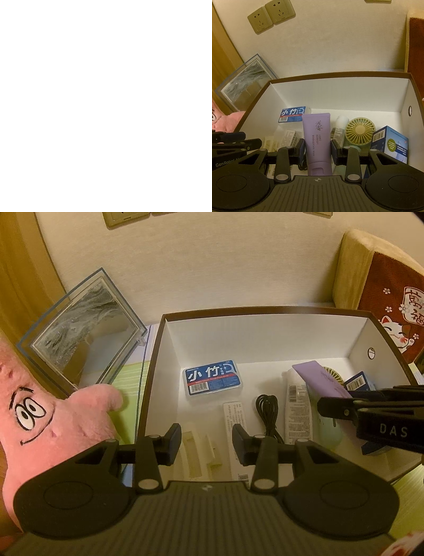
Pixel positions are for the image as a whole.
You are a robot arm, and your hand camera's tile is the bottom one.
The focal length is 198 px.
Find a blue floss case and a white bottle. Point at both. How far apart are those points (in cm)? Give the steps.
Blue floss case: pixel (213, 380), depth: about 28.5 cm
White bottle: pixel (298, 408), depth: about 26.3 cm
Gap across the image: about 13.0 cm
Depth gap = 28.5 - 26.3 = 2.2 cm
Distance = sqrt(gap across the image^2 + depth gap^2) = sqrt(13.0^2 + 2.2^2) = 13.2 cm
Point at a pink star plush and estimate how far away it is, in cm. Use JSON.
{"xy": [53, 418], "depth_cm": 15.3}
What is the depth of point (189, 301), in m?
0.412
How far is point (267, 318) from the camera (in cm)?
25.6
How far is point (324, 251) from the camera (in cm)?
32.4
